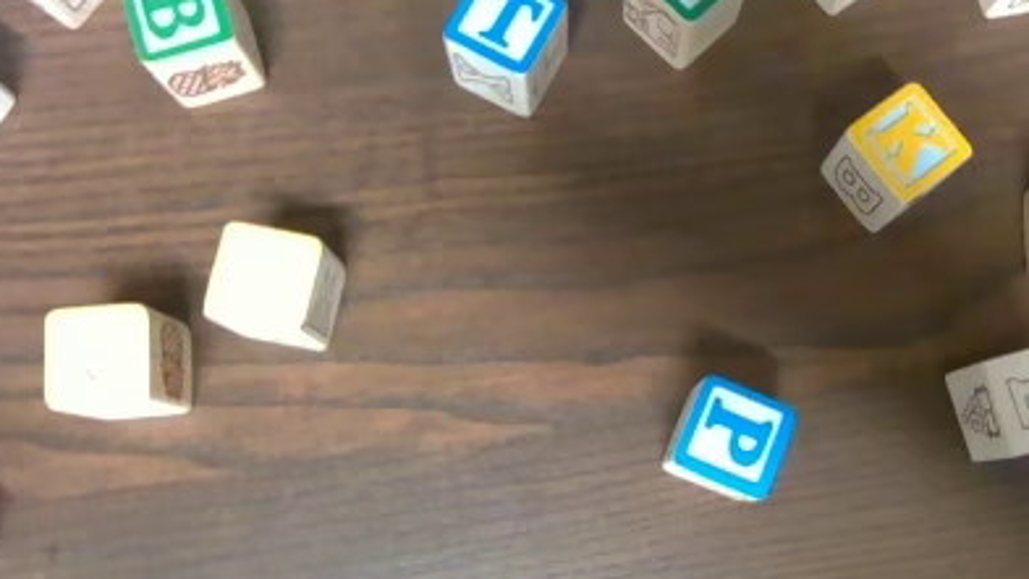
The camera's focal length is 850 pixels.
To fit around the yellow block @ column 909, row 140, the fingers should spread 29 millimeters.
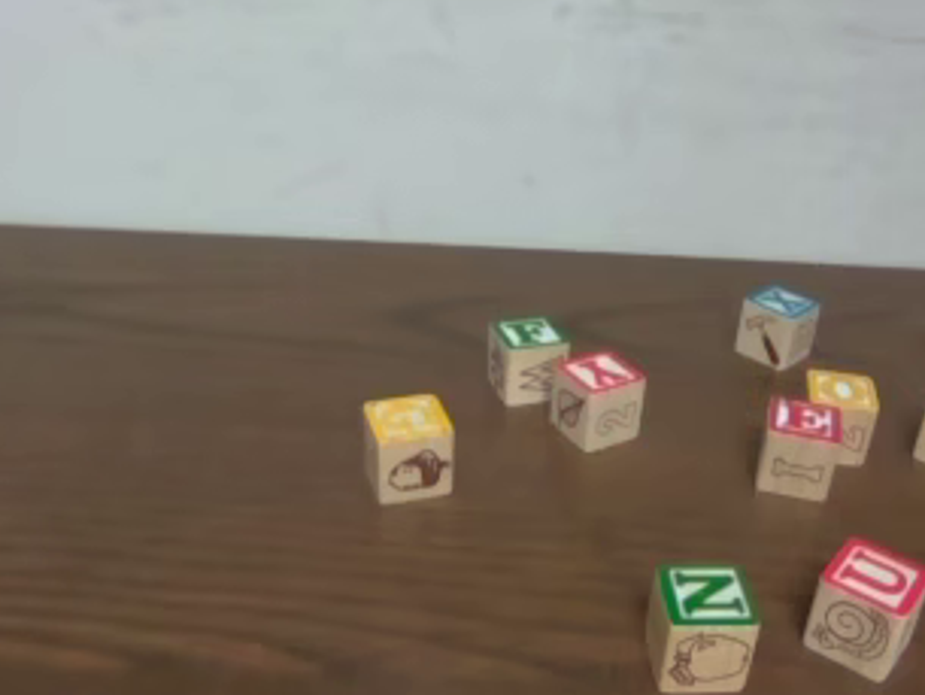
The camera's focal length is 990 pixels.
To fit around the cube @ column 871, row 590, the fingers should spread 32 millimeters.
